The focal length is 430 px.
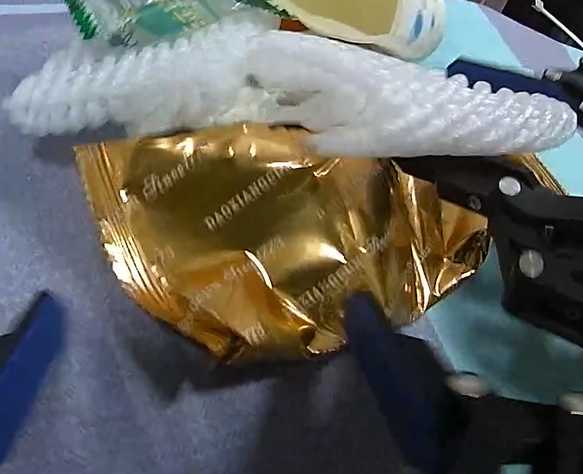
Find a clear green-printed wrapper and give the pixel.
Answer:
(157, 3)

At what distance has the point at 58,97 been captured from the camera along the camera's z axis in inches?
4.36

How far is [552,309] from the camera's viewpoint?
0.10m

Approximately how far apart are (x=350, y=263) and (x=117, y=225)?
0.212 ft

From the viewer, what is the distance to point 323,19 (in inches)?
5.88

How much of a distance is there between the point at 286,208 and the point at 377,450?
80mm

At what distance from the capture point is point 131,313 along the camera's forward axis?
0.12 metres

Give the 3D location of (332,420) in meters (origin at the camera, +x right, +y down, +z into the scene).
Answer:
(0.014, 0.056, 0.123)

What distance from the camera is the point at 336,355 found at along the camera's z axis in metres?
0.14

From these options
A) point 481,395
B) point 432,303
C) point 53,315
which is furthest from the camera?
point 432,303

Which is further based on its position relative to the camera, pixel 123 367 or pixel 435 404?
pixel 123 367

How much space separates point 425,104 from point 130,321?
10.1cm

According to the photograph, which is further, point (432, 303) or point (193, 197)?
point (432, 303)

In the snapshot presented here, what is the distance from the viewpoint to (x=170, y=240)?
0.11m

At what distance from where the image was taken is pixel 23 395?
7.8 cm

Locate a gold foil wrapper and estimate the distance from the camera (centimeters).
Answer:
(269, 237), 11.4 centimeters

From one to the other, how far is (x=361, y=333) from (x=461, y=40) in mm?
286

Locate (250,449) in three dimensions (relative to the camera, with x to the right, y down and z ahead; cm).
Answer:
(-0.9, 6.0, 11.1)

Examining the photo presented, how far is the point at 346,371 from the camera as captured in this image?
0.13m

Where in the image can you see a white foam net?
(269, 90)
